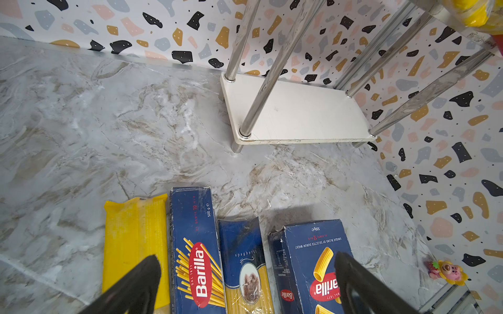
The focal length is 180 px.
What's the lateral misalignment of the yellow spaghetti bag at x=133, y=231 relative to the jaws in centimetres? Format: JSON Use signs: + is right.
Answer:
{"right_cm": -17.6}
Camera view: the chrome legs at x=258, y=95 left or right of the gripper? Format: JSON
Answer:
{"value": "right"}
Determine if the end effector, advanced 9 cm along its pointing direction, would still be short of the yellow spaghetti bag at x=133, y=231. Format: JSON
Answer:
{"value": true}
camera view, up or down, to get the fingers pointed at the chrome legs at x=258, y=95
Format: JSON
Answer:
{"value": "up"}
